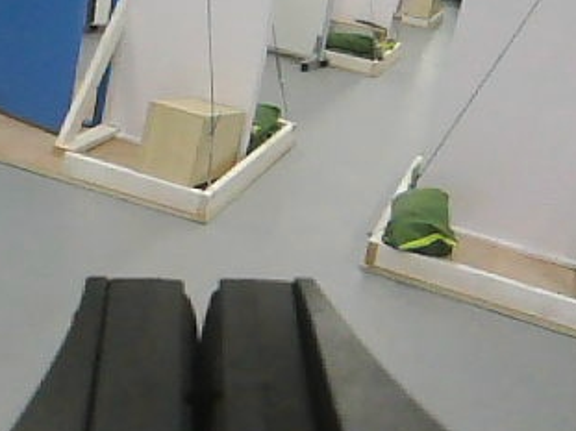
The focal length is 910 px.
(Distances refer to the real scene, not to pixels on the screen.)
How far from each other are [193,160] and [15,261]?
0.758 m

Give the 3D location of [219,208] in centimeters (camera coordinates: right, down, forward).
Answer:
(-23.0, -2.5, 308.9)

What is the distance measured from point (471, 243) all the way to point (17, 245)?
1570 mm

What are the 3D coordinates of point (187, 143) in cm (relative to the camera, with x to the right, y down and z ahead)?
(-32.7, -23.5, 298.9)

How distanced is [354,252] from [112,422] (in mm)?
2928

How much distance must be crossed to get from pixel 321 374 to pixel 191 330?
0.016 m

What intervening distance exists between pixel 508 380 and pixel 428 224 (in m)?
0.586

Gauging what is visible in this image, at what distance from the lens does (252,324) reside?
0.105 meters

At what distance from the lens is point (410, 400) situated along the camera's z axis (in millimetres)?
99

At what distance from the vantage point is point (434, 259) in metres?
2.879

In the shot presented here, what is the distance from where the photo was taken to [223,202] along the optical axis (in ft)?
10.248

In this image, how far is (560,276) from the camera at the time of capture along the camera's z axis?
3182mm

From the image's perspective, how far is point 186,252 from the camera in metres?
2.730

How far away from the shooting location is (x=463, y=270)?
286.2cm

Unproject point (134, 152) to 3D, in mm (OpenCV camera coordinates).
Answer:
(-579, -235, 3423)

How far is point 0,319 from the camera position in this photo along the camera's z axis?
2.170 metres

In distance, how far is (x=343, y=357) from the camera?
0.330ft
